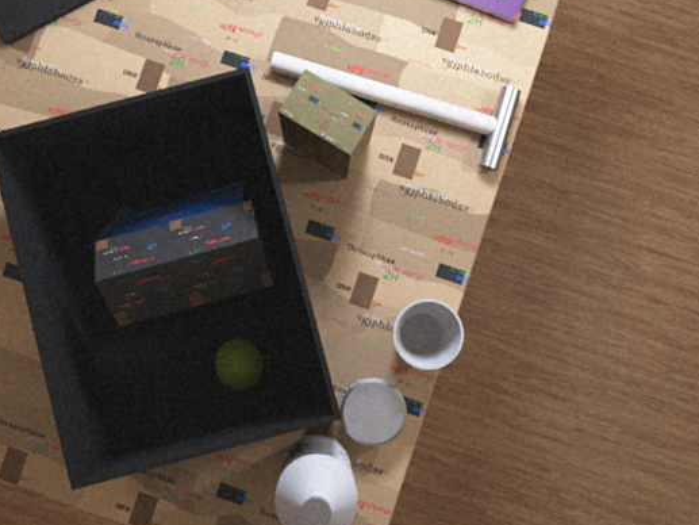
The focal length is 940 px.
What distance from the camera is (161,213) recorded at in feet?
3.886

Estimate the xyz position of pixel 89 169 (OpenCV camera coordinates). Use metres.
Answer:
(-0.346, -0.124, 1.244)

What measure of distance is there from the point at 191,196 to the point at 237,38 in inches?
9.22

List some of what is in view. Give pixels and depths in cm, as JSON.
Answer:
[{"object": "box", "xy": [326, 123], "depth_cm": 108.9}, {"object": "hammer", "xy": [419, 104], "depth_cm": 124.2}, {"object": "cup", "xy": [427, 334], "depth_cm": 124.0}]

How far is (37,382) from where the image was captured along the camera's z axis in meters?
1.223

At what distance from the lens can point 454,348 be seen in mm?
1170

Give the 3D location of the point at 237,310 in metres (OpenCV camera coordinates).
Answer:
(-0.148, 0.063, 1.236)

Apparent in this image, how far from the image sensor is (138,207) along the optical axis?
124.2cm

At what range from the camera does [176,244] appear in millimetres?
1066

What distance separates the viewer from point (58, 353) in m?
1.062

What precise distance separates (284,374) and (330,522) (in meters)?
0.311

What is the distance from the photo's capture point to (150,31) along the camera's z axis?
49.76 inches

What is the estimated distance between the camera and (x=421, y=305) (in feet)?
3.875
